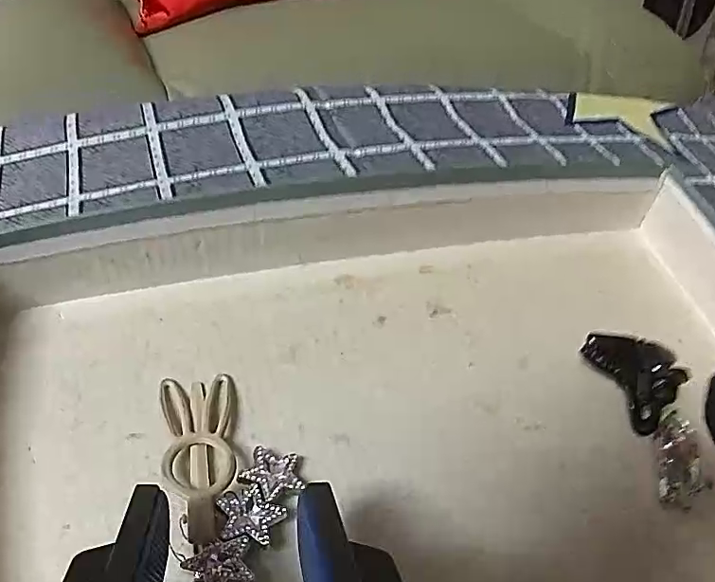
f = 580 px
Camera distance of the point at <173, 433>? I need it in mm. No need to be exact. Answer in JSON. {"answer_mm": 153}
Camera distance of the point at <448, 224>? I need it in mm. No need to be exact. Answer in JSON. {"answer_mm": 215}
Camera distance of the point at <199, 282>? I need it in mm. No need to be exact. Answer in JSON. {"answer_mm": 192}
